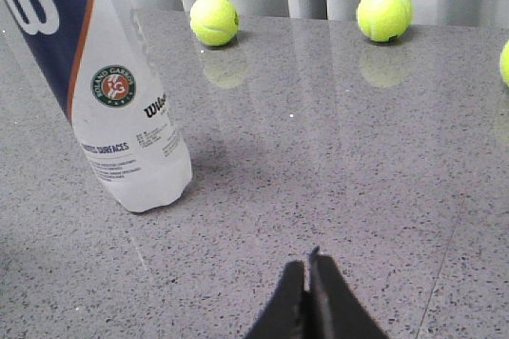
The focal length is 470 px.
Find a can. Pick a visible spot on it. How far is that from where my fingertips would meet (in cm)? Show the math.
Where the fingertips would meet: pixel (313, 293), depth ≈ 11.7 cm
Can: pixel (108, 109), depth ≈ 32.1 cm
Forward = object depth - fingertip depth = 32.1 - 11.7 = 20.4 cm
Right of the fingertips ≈ -13.4 cm
Down from the fingertips ≈ -7.0 cm
Total distance = √(forward² + right² + down²) = √(20.4² + (-13.4)² + (-7.0)²) = 25.4 cm
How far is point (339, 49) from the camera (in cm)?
60.2
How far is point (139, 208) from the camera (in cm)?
38.2
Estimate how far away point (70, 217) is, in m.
0.396
